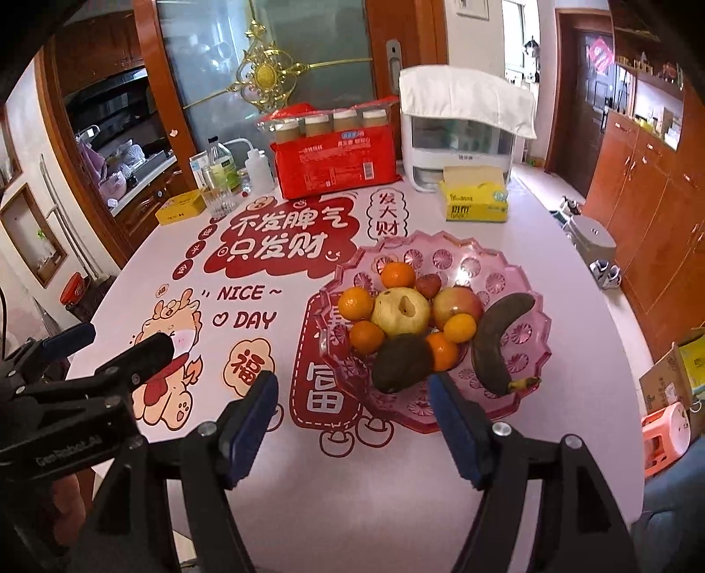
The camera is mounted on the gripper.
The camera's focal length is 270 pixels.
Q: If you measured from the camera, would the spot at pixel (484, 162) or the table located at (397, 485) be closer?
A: the table located at (397, 485)
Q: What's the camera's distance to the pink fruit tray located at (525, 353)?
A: 0.255m
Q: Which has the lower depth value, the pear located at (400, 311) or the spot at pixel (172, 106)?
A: the pear located at (400, 311)
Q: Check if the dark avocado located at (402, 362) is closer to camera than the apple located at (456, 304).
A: yes
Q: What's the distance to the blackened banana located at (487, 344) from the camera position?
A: 0.253m
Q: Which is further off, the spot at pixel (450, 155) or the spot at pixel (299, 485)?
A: the spot at pixel (450, 155)
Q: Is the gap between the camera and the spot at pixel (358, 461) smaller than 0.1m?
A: no
